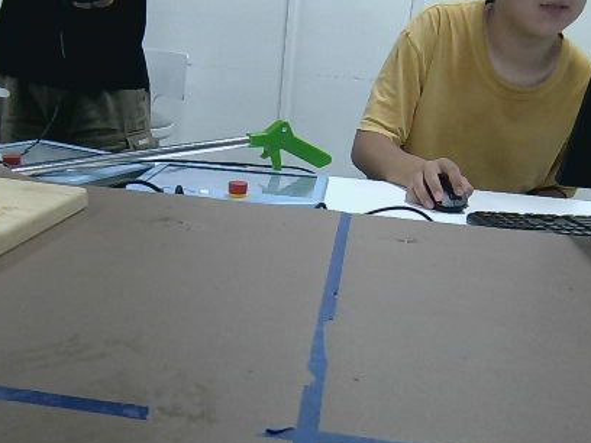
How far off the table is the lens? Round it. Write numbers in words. six inches
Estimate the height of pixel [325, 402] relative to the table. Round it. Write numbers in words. zero inches
